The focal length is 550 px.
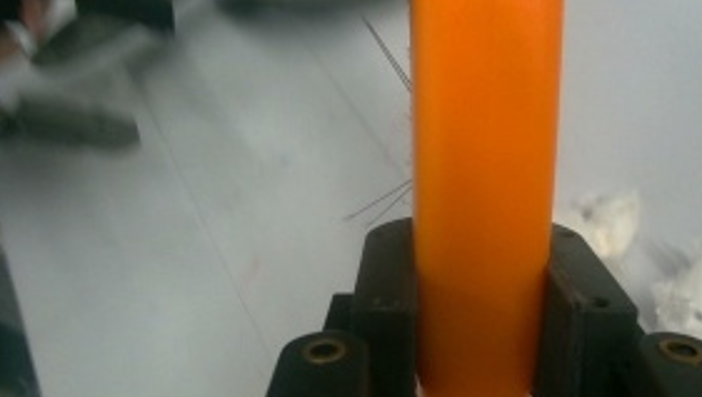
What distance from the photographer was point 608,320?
69mm

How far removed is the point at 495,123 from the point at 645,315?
0.146 metres

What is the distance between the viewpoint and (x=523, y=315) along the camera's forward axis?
0.084 metres

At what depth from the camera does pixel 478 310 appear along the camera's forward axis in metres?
0.084

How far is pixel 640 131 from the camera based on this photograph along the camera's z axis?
0.214m

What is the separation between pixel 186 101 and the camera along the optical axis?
316 millimetres

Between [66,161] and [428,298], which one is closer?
[428,298]

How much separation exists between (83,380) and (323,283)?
0.406 ft

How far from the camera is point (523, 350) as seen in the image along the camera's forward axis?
85 mm

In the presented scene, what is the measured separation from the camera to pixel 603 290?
0.243ft

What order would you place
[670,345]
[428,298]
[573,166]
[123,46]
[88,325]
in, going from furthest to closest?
1. [123,46]
2. [88,325]
3. [573,166]
4. [428,298]
5. [670,345]

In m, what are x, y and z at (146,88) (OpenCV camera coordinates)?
(-0.114, -0.061, 0.329)

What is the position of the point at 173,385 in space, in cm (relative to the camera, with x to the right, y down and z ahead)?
(-7.7, 8.3, 24.6)

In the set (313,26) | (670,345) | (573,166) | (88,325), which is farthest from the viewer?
(313,26)

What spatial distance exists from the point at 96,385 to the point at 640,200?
0.830 ft

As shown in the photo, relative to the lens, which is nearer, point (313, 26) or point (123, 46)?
point (313, 26)

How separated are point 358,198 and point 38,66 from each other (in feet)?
0.612

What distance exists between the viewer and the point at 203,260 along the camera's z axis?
26.8cm

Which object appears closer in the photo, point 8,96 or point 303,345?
point 303,345

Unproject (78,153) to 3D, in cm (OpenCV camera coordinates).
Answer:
(-14.8, -2.4, 32.3)

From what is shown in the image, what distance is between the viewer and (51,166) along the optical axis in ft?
1.072

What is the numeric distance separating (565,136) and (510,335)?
0.539ft

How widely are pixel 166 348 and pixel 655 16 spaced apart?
26.8cm
